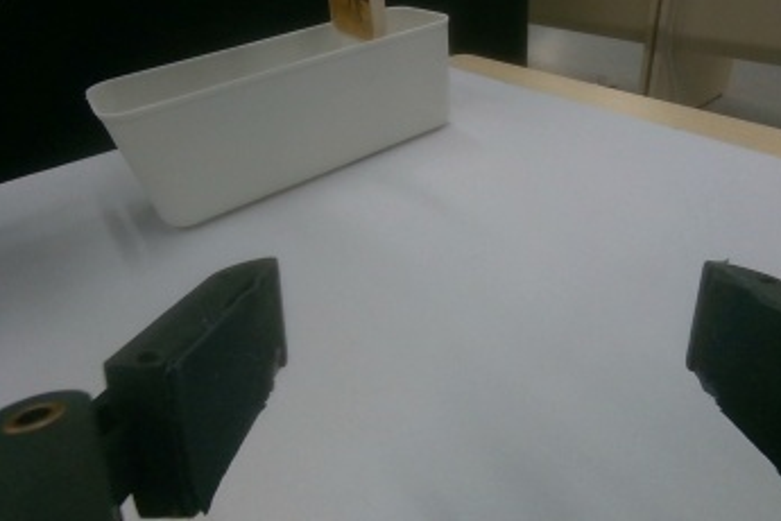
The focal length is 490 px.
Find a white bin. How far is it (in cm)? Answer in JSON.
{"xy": [236, 121], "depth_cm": 34.4}
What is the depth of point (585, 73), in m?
2.591
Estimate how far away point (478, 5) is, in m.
1.160
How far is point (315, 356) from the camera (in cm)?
25.5
